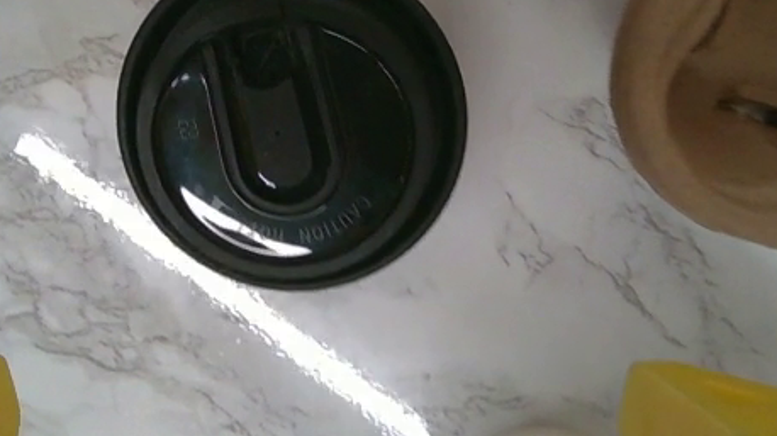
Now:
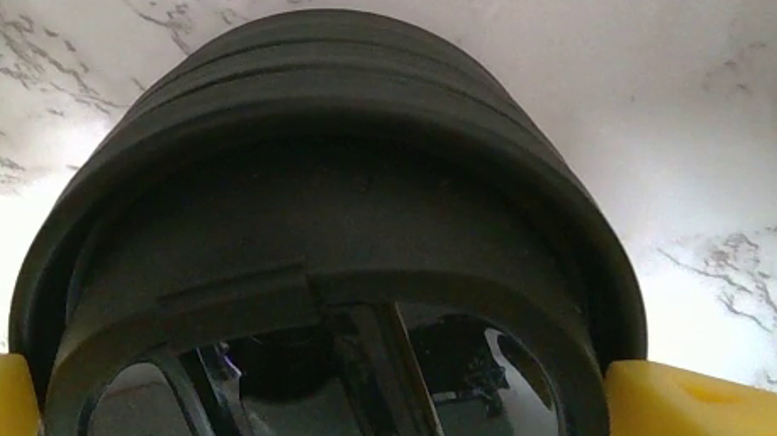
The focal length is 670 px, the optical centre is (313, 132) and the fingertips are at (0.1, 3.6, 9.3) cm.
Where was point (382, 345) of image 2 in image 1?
[311, 47]
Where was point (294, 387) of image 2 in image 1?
[268, 81]
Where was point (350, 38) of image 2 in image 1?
out of view
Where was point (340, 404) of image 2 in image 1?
[290, 94]
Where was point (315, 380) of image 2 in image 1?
[279, 78]
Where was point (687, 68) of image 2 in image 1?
out of view
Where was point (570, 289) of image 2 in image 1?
[417, 65]
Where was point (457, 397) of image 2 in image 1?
[350, 93]
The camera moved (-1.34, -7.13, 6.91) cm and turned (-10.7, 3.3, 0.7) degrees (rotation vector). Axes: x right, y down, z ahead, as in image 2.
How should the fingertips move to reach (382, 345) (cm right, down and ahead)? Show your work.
In image 1: (311, 47)
Lens distortion: small
Without the rotation = (311, 47) rotated by (10.7, -3.3, -0.7) degrees = (269, -85)
Shift in y = -85 - 345 = -430 px
Pixels from centre = -85 - 132 = -217 px
Depth = (focal length * move down - pixels from centre * move ahead) / shift = (670 * (-7.13) - (-217) * 6.91) / (-430) = (-4777.1 - (-1499.47)) / (-430) = -3277.63 / (-430) = 7.6 cm
Right of the camera = (x - centre x) * depth / focal length = (382 - 313) * 7.6 / 670 = 0.8 cm
Down from the camera = (y - centre y) * depth / focal length = (345 - 132) * 7.6 / 670 = 2.4 cm
Offset = (right, down, depth) - fingertips = (0.8, 2.4, 7.6) - (0.1, 3.6, 9.3) = (0.7, -1.2, -1.7) cm
Is that point where the fingertips would close? maybe
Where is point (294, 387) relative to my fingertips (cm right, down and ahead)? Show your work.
In image 1: (268, 81)
Lens distortion: small
Without the rotation = (268, 81) rotated by (10.7, -3.3, -0.7) degrees = (225, -48)
Shift in y = -48 - 387 = -435 px
Pixels from centre = -48 - 132 = -180 px
Depth = (focal length * move down - pixels from centre * move ahead) / shift = (670 * (-7.13) - (-180) * 6.91) / (-435) = (-4777.1 - (-1243.8)) / (-435) = -3533.3 / (-435) = 8.1 cm
Right of the camera = (x - centre x) * depth / focal length = (294 - 313) * 8.1 / 670 = -0.2 cm
Down from the camera = (y - centre y) * depth / focal length = (387 - 132) * 8.1 / 670 = 3.1 cm
Offset = (right, down, depth) - fingertips = (-0.2, 3.1, 8.1) - (0.1, 3.6, 9.3) = (-0.3, -0.5, -1.2) cm
Is that point where the fingertips would close? yes
